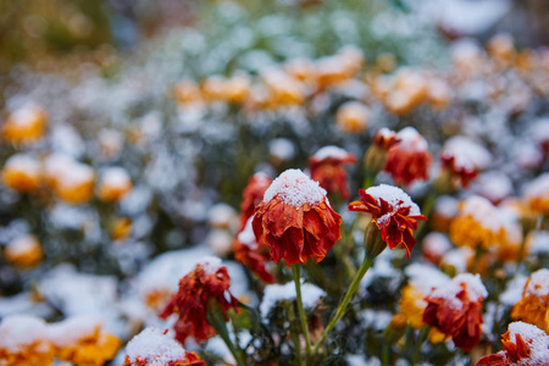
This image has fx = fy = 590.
Prompt: What's the minimum gripper opening that fits around the red marigold flower seen at (297, 220)? Give it in centimetres. Just the number.
Response: 4

Prompt: Which one is more in the foreground, the green stem seen at (344, 301) or the yellow flower seen at (486, 227)?
Response: green stem

Prompt: Which is closer: the clump of snow seen at (289, 294), the red marigold flower seen at (297, 220)?
Response: red marigold flower

Prompt: How long is the clump of snow seen at (289, 294) in actual size? Give it in centimetres. Just the number.
Response: 3

